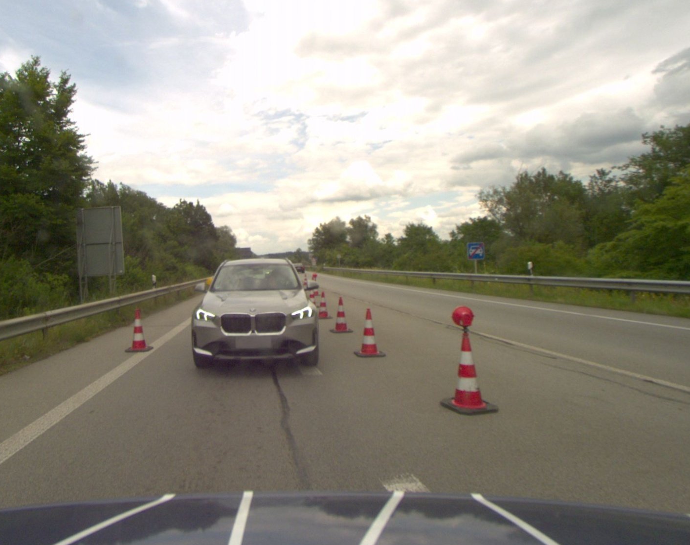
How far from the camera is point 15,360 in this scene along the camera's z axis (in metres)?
6.55

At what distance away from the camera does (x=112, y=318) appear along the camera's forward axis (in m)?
11.1

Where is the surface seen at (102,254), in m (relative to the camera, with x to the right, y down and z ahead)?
(-8.60, -0.61, 14.23)

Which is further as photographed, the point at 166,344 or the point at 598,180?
the point at 598,180

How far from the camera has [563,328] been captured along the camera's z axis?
11.2 m

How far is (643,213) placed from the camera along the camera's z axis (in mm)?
18616

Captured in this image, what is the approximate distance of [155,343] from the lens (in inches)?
353

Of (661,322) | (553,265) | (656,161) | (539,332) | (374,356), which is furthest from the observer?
(656,161)

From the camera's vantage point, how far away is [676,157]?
70.3 meters

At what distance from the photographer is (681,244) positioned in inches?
690

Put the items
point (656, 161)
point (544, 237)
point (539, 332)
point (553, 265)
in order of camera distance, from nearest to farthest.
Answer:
1. point (539, 332)
2. point (553, 265)
3. point (544, 237)
4. point (656, 161)

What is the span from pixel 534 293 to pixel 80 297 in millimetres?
16912

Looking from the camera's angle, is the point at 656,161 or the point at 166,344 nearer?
the point at 166,344

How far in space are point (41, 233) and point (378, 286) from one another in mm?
18648

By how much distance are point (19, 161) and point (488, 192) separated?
46590 mm

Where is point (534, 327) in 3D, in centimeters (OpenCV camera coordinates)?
(409, 125, 1140)

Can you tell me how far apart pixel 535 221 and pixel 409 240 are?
65.8 ft

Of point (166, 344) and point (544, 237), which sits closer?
point (166, 344)

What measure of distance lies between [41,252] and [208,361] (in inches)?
496

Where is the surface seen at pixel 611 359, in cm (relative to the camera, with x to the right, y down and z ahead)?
(399, 135, 812)

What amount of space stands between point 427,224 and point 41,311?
62.9 meters

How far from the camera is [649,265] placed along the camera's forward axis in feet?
69.4

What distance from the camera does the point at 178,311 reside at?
598 inches
